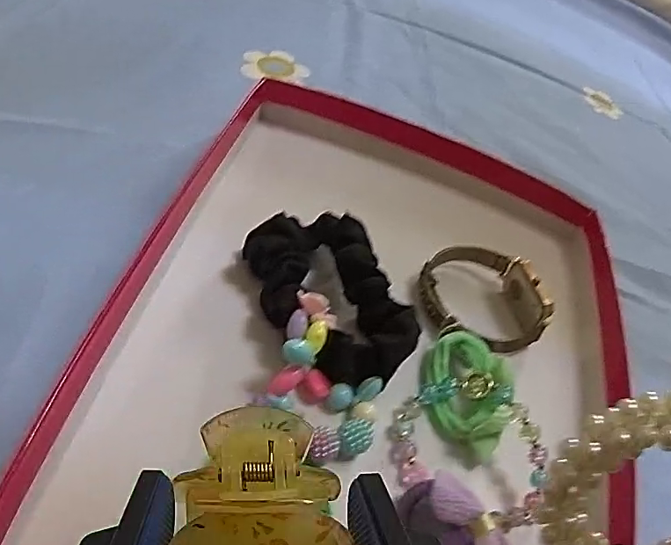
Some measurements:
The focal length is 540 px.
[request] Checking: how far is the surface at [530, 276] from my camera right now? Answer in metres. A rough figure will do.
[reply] 0.25 metres
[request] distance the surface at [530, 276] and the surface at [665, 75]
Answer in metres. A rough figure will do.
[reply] 0.57 metres
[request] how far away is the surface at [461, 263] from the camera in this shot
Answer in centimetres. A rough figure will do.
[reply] 27 centimetres
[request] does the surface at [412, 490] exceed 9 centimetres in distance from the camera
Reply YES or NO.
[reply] YES
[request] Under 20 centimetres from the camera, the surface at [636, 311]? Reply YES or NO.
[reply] NO
